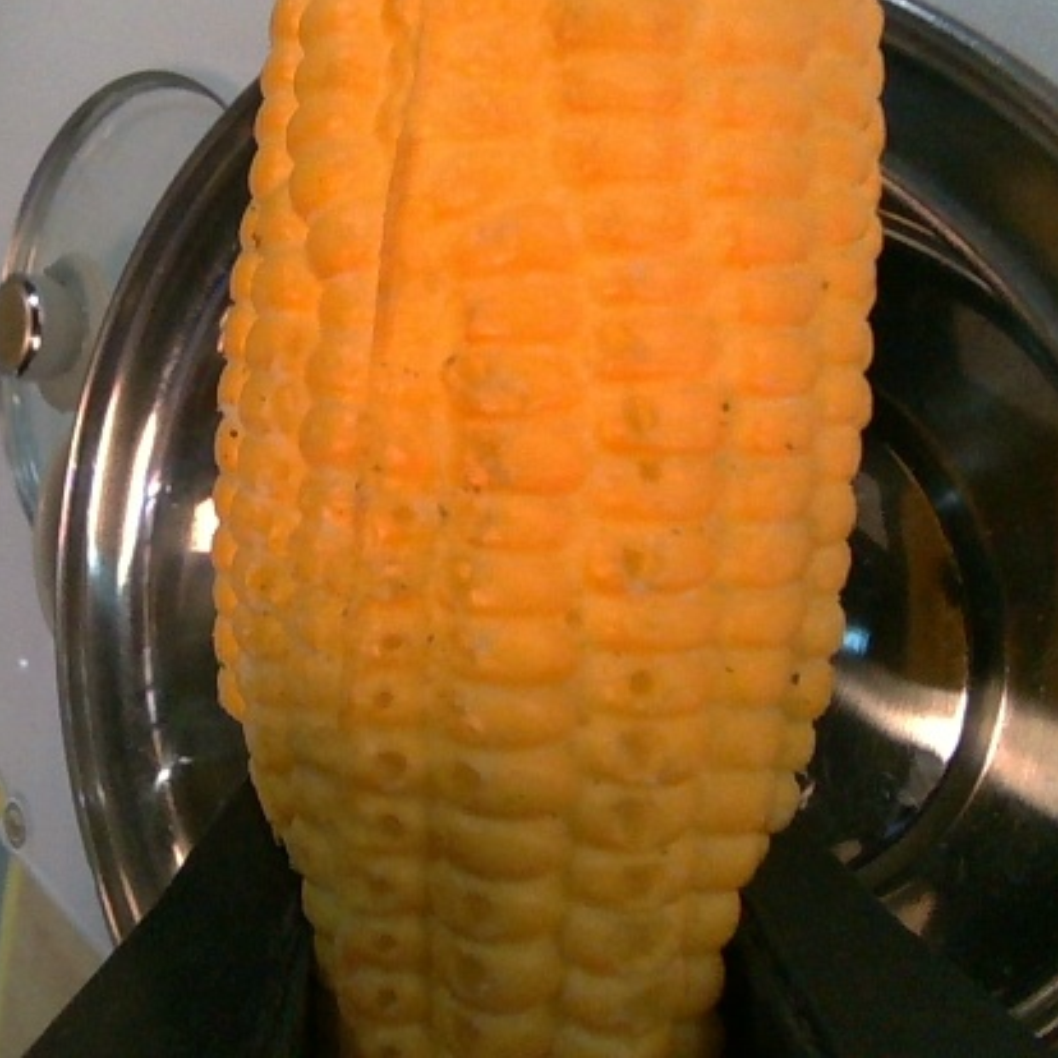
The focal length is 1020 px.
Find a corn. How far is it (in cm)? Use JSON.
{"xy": [543, 392], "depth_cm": 6.1}
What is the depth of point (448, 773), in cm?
6.3
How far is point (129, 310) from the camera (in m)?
0.227
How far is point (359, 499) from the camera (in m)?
0.065
